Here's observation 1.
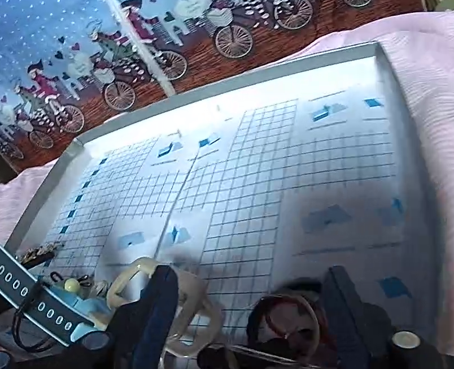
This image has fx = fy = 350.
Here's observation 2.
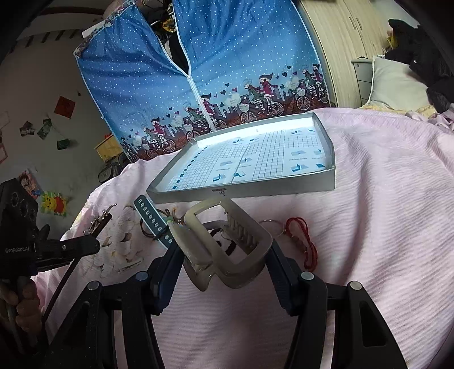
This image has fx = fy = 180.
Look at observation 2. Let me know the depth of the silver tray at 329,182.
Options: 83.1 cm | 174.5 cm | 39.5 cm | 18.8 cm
18.8 cm
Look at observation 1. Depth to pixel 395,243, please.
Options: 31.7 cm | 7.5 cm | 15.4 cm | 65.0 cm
15.4 cm
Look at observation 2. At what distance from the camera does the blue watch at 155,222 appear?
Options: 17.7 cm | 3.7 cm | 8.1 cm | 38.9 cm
17.7 cm
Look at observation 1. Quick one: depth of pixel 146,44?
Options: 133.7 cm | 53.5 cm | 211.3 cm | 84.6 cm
84.6 cm
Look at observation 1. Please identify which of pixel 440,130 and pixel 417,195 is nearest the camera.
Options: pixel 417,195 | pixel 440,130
pixel 417,195
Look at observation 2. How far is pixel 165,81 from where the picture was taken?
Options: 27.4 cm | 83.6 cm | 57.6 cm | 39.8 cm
83.6 cm
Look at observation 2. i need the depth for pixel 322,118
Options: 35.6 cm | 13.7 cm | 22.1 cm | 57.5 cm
35.6 cm
